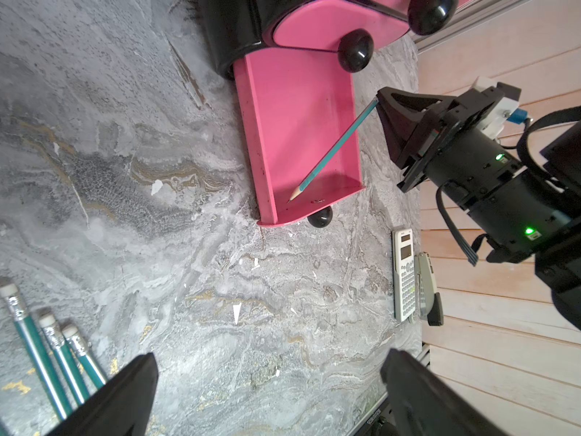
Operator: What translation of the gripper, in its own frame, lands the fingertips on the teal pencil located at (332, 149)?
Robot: 6.5 cm right / 3.6 cm up / 19.7 cm forward
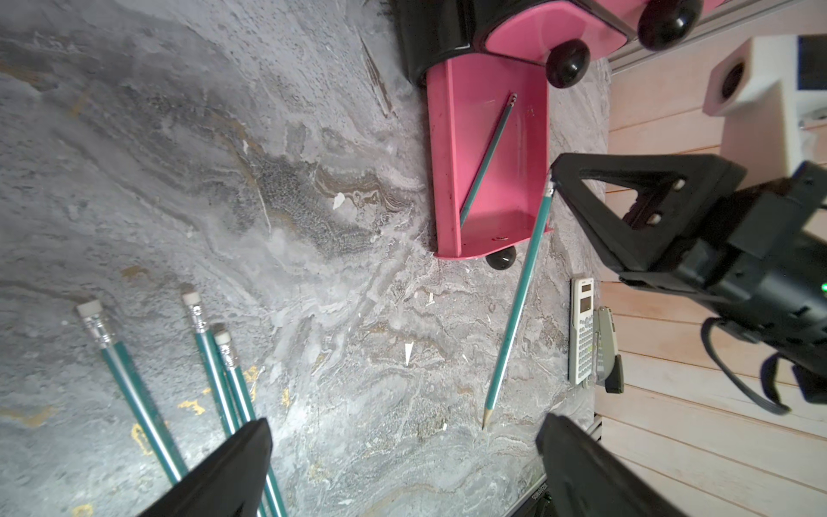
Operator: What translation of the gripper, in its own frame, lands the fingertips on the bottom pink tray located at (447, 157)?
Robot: 3.2 cm right / 5.6 cm up / 17.2 cm forward
